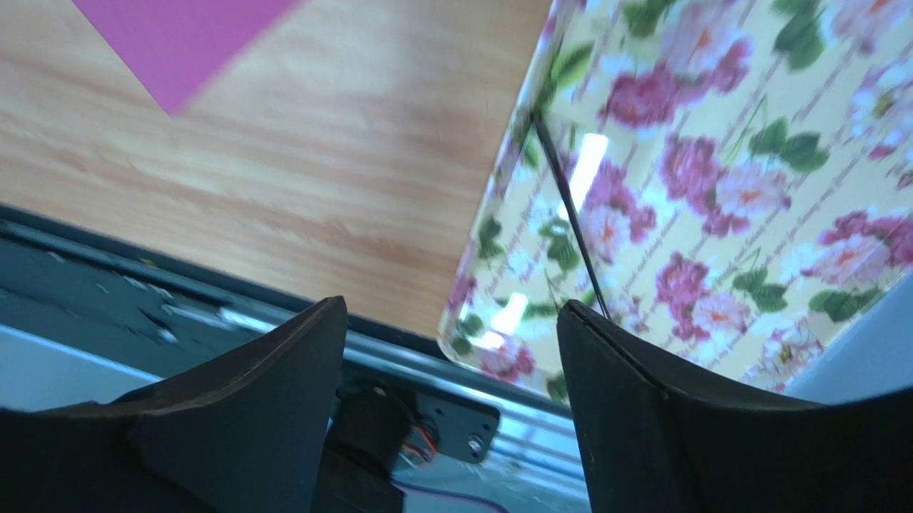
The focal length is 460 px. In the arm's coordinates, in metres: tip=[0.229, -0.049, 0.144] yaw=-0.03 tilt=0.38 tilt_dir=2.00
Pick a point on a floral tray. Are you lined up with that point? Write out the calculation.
Floral tray: at (724, 105)
Going straight down, the gripper lands at: (491, 171)
Gap right in the picture ≈ 0.112 m
Gap up in the picture ≈ 0.038 m
Picture right, in the arm's axes = (cos(yaw), sin(yaw)) = (cos(-0.03), sin(-0.03)) = (1.000, -0.030)
Picture up, in the arm's axes = (-sin(yaw), cos(yaw)) = (0.030, 1.000)
Move = gap right * picture right + gap up * picture up = 0.112 * (1.000, -0.030) + 0.038 * (0.030, 1.000) = (0.113, 0.035) m
New position = tip + move = (0.229, -0.049) + (0.113, 0.035) = (0.342, -0.014) m
Distance to move = sqrt(0.113^2 + 0.035^2) = 0.118 m
Lined up (within 0.02 m)? 0.118 >= 0.02, so no
